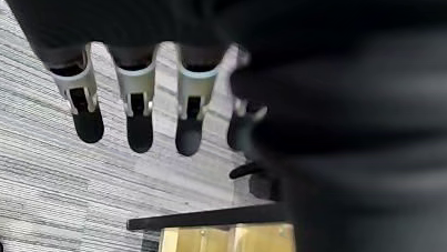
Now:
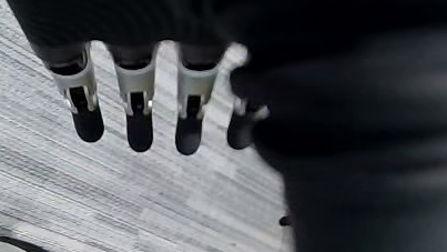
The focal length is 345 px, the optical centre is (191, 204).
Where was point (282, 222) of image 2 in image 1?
[232, 175]
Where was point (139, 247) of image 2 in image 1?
[90, 218]
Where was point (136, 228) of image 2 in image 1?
[85, 200]
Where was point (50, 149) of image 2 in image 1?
out of view
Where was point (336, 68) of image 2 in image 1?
on the gripper
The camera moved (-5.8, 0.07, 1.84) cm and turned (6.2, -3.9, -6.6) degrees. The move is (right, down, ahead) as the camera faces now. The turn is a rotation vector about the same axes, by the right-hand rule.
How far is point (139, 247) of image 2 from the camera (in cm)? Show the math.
Same point in image 1: (90, 218)
Lens distortion: small
Without the rotation = (90, 218) rotated by (-6.2, 3.9, 6.6) degrees = (111, 245)
Disparity in x = 111 − 139 = -28 px
Pixels from centre = 111 − 191 = -80 px
Depth = (focal length × move right − pixels from centre × move ahead) ÷ disparity = (345 × (-5.8) − (-80) × 1.84) ÷ (-28) = (-2001 − (-147.2)) ÷ (-28) = -1853.8 ÷ (-28) = 66.2 cm
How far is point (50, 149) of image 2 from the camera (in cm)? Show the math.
Same point in image 1: out of view, so can't triangulate
Depth by eye ≈ 59.8 cm
